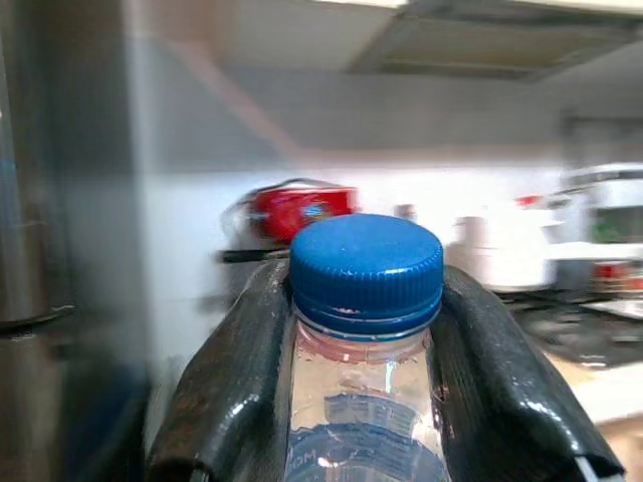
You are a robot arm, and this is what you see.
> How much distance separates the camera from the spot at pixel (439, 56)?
34.0 inches
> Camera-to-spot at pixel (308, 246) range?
3.1 inches
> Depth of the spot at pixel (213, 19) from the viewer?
30.0 inches
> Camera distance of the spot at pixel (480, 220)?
35.1 inches
